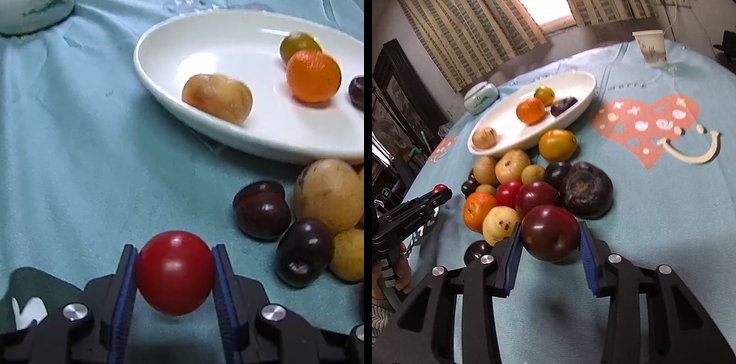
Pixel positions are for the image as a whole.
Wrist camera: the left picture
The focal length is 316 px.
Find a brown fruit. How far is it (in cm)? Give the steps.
Location: (216, 99)
Edge pixels: (185, 82), (251, 108)
Size in pixels = √((251 - 185)² + (108 - 82)²) = 71 px
Physical size ≈ 4.5 cm
Depth = focal length · physical size / size in pixels = 316 · 4.5 / 71 = 20.0 cm
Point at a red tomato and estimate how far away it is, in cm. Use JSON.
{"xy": [174, 279], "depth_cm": 10.3}
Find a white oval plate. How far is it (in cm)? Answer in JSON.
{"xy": [224, 53], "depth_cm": 30.4}
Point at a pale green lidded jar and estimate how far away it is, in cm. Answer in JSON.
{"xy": [32, 0], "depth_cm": 36.3}
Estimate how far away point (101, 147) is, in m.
0.210
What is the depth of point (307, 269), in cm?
12.9
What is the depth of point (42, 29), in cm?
40.2
